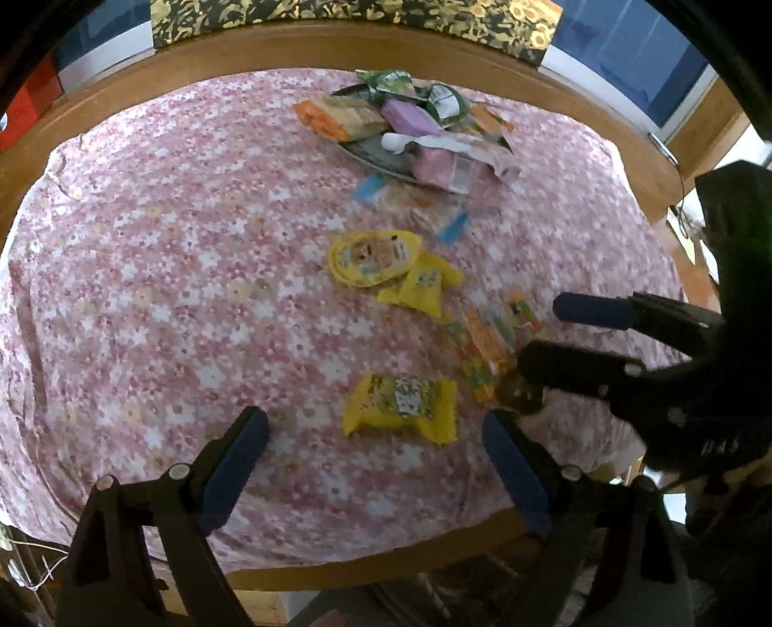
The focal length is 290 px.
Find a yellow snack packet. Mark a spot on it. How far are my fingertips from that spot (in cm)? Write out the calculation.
Where the fingertips would meet: pixel (372, 405), depth ~ 13.1 cm
Yellow snack packet: pixel (381, 401), depth ~ 11.1 cm
Ahead = object depth - fingertip depth = 11.1 - 13.1 = -2.0 cm
Right of the fingertips ~ 0.4 cm
Down from the fingertips ~ -0.7 cm
Total distance = sqrt(ahead**2 + right**2 + down**2) = sqrt((-2.0)**2 + 0.4**2 + (-0.7)**2) = 2.2 cm
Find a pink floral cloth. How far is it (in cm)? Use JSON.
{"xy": [170, 293], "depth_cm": 13.6}
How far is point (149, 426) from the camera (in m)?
0.097
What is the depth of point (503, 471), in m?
0.085
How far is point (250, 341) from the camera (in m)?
0.135
